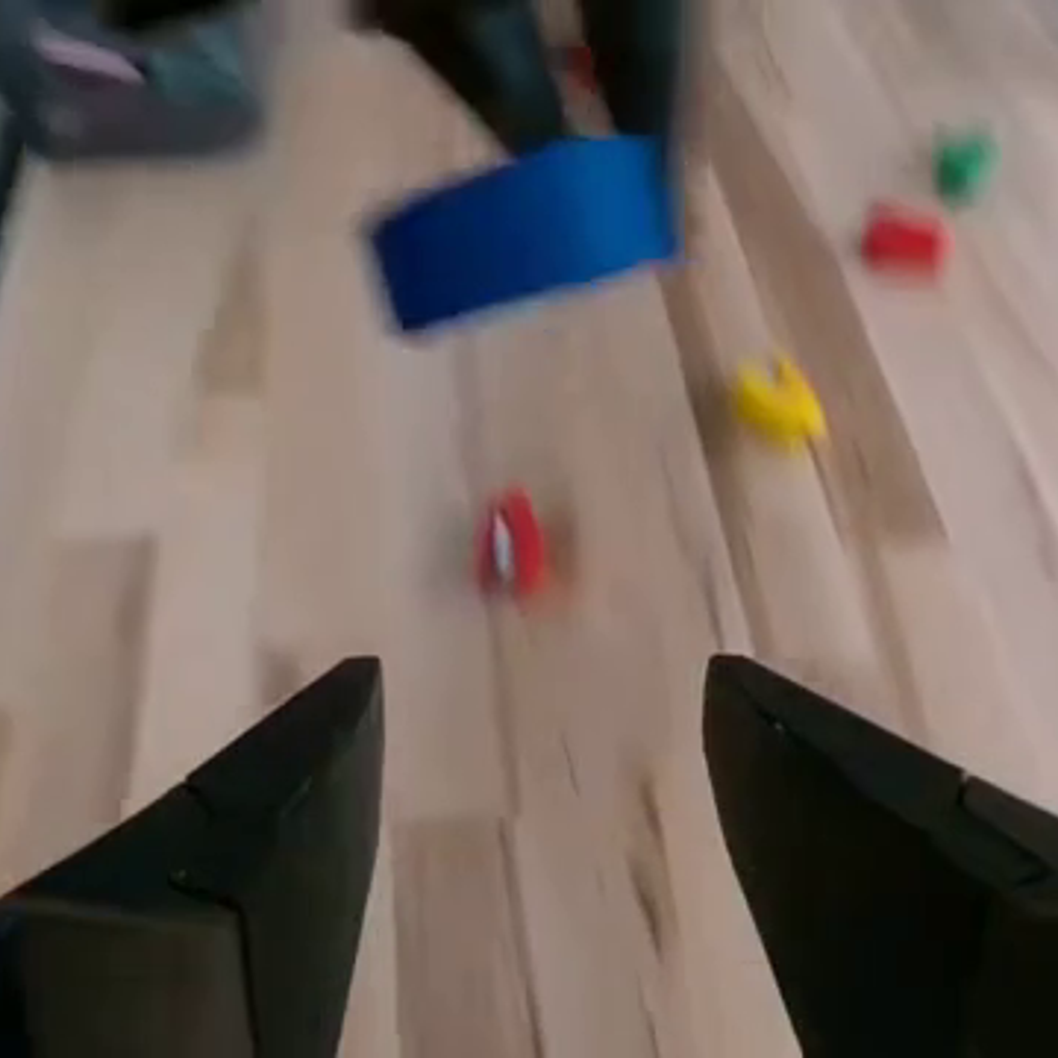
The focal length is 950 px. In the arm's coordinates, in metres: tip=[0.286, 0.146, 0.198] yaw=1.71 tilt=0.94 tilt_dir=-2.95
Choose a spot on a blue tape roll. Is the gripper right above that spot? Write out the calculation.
Blue tape roll: pixel (551, 221)
Where the gripper would land: (552, 976)
Offset right in the image: about 0.004 m
Offset up in the image: about 0.097 m
Image right, in the arm's axes = (cos(yaw), sin(yaw)) = (cos(1.71), sin(1.71)) = (-0.139, 0.990)
Image up, in the arm's axes = (-sin(yaw), cos(yaw)) = (-0.990, -0.139)
Move = offset right * image right + offset up * image up = 0.004 * (-0.139, 0.990) + 0.097 * (-0.990, -0.139) = (-0.097, -0.010) m
Target = tip + move = (0.286, 0.146) + (-0.097, -0.010) = (0.189, 0.136) m
Length of the move = sqrt((-0.097)^2 + (-0.010)^2) = 0.098 m
Lined up (within 0.02 m)? 0.098 >= 0.02, so no
